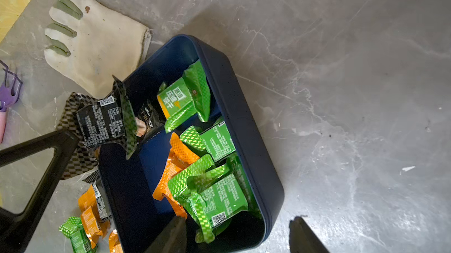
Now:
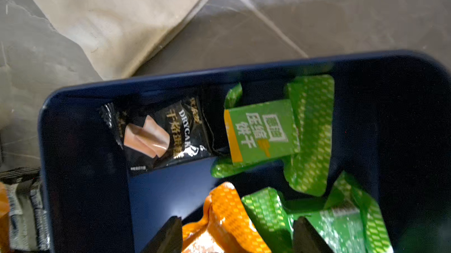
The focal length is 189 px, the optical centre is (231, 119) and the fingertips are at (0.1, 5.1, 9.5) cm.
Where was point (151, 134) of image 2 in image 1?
[138, 125]
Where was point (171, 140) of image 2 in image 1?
[145, 124]
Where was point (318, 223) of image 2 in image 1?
[213, 132]
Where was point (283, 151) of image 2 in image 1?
[186, 102]
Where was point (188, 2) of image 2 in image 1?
[137, 57]
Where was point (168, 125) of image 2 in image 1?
[143, 118]
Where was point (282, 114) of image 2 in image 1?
[180, 85]
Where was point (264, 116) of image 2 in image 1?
[173, 90]
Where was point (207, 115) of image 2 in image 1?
[153, 104]
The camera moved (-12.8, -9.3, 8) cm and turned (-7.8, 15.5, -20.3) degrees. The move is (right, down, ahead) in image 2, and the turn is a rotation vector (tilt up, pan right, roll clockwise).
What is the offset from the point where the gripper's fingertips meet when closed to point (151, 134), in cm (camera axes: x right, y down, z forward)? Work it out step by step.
Match in image 1: (138, 125)
Lens distortion: small
With the camera's turn undone = (138, 125) rotated by (7.8, -15.5, 20.3) degrees = (71, 48)
Parallax in y = 48 − 134 = -86 px
Pixels from centre = 48 − 119 = -71 px
Depth = (focal length × move down − pixels from centre × move ahead) / parallax = (189 × (-9.3) − (-71) × 8) / (-86) = (-1757.7 − (-568)) / (-86) = -1189.7 / (-86) = 13.8 cm
Right of the camera = (x − centre x) × depth / focal length = (151 − 231) × 13.8 / 189 = -5.8 cm
Down from the camera = (y − centre y) × depth / focal length = (134 − 119) × 13.8 / 189 = 1.1 cm
From the fingertips = (right, down, depth) − fingertips = (-5.8, 1.1, 13.8) − (0.1, 5.1, 9.5) = (-5.9, -4.0, 4.3) cm
Is that point where the fingertips would close? no
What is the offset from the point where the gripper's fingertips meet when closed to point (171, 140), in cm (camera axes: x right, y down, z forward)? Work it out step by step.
Match in image 1: (145, 124)
Lens distortion: small
With the camera's turn undone = (145, 124) rotated by (7.8, -15.5, 20.3) degrees = (81, 50)
Parallax in x = 81 − 171 = -90 px
Pixels from centre = 81 − 231 = -150 px
Depth = (focal length × move right − pixels from centre × move ahead) / parallax = (189 × (-12.8) − (-150) × 8) / (-90) = (-2419.2 − (-1200)) / (-90) = -1219.2 / (-90) = 13.5 cm
Right of the camera = (x − centre x) × depth / focal length = (171 − 231) × 13.5 / 189 = -4.3 cm
Down from the camera = (y − centre y) × depth / focal length = (140 − 119) × 13.5 / 189 = 1.5 cm
From the fingertips = (right, down, depth) − fingertips = (-4.3, 1.5, 13.5) − (0.1, 5.1, 9.5) = (-4.4, -3.6, 4.0) cm
Is that point where the fingertips would close? no
